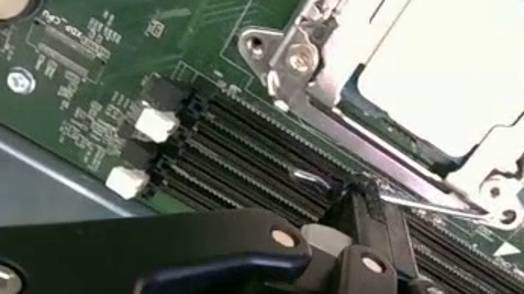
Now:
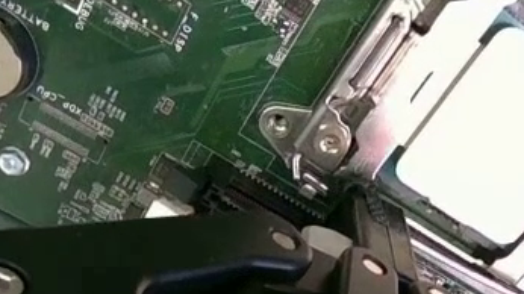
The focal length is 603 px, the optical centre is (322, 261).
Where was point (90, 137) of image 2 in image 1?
[89, 58]
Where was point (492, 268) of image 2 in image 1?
[448, 183]
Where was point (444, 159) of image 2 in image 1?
[400, 76]
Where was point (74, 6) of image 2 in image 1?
out of view
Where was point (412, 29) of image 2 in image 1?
out of view
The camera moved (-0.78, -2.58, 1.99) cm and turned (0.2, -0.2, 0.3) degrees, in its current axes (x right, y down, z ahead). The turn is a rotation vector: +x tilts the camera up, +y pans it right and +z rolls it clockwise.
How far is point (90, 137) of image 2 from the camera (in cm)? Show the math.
Same point in image 1: (89, 58)
Lens distortion: small
Corrected for the turn = (89, 58) rotated by (-0.2, 0.2, -0.3) degrees = (91, 62)
Shift in y = 62 - 137 = -75 px
Pixels from centre = 62 - 261 = -199 px
Depth = (focal length * move down - pixels from centre * move ahead) / shift = (603 * (-2.58) - (-199) * 1.99) / (-75) = (-1555.74 - (-396.01)) / (-75) = -1159.73 / (-75) = 15.5 cm
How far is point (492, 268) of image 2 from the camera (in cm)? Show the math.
Same point in image 1: (448, 183)
Lens distortion: small
Corrected for the turn = (448, 183) rotated by (-0.2, 0.2, -0.3) degrees = (450, 184)
Shift in y = 184 - 268 = -84 px
Pixels from centre = 184 - 261 = -77 px
Depth = (focal length * move down - pixels from centre * move ahead) / shift = (603 * (-2.58) - (-77) * 1.99) / (-84) = (-1555.74 - (-153.23)) / (-84) = -1402.51 / (-84) = 16.7 cm
